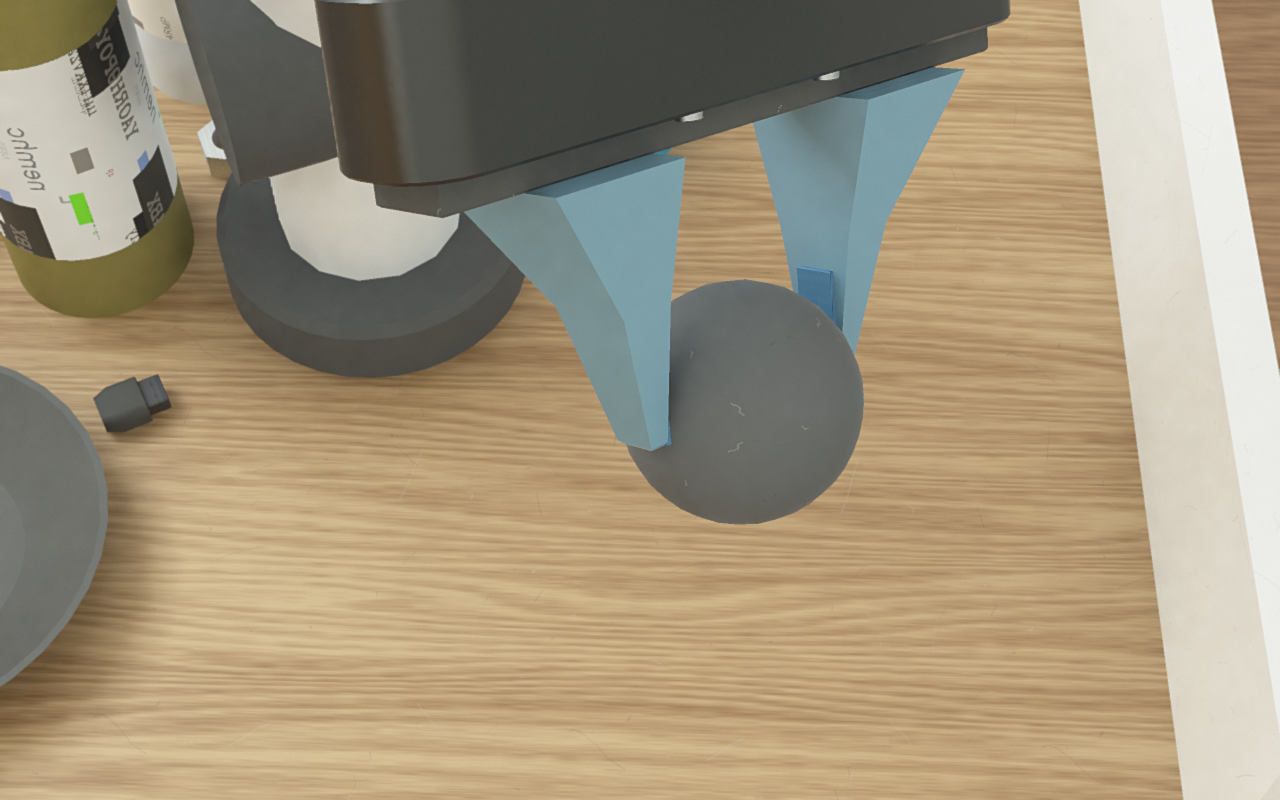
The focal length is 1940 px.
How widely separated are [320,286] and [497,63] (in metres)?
0.510

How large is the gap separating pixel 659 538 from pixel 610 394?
0.431 meters

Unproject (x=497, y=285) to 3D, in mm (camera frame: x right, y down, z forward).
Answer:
(-58, -46, 785)

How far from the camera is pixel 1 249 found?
828 mm

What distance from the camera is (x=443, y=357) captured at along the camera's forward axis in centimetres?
79.2

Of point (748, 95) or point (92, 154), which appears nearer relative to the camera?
point (748, 95)

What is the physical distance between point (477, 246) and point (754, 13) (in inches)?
18.99

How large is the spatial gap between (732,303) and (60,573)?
46.3 cm

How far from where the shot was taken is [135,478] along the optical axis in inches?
30.21

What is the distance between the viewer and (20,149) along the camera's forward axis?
0.719m

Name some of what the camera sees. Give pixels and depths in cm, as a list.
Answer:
- ball (754, 404): 32.7 cm

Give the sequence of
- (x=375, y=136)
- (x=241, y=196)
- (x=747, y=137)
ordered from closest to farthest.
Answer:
(x=375, y=136) → (x=241, y=196) → (x=747, y=137)

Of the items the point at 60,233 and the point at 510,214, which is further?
the point at 60,233

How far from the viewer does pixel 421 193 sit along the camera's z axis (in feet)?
0.937

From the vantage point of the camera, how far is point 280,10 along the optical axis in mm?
646

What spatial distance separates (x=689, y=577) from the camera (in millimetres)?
747

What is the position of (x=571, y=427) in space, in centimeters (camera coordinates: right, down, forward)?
(-2.8, 1.1, 78.3)

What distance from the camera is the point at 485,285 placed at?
0.780m
